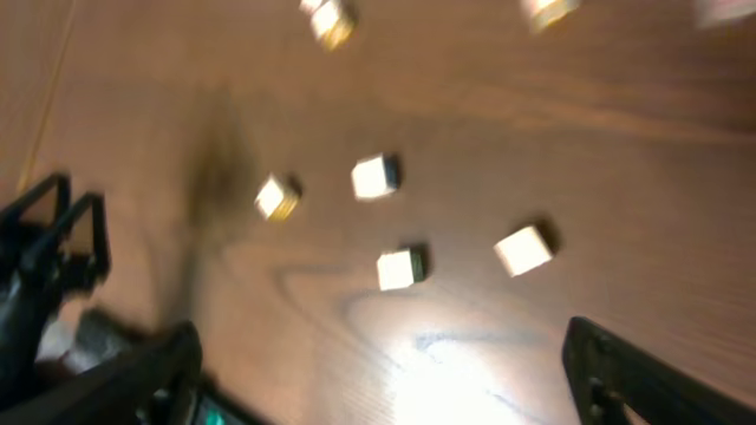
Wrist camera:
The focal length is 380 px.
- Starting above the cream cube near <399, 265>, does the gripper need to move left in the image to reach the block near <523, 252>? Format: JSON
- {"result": "no"}
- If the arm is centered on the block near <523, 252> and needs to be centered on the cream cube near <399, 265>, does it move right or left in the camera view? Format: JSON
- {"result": "left"}
